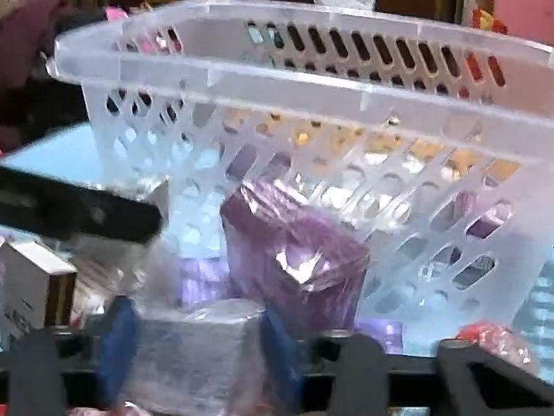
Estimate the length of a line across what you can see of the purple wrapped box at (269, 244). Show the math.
Real size ≈ 6.7 cm
Edge pixels: (221, 209), (357, 308)
Size in the image = sqrt((357 - 221)^2 + (308 - 209)^2) = 168 px
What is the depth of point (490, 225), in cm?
19.5
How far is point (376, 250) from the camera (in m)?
0.23
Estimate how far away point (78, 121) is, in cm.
106.6
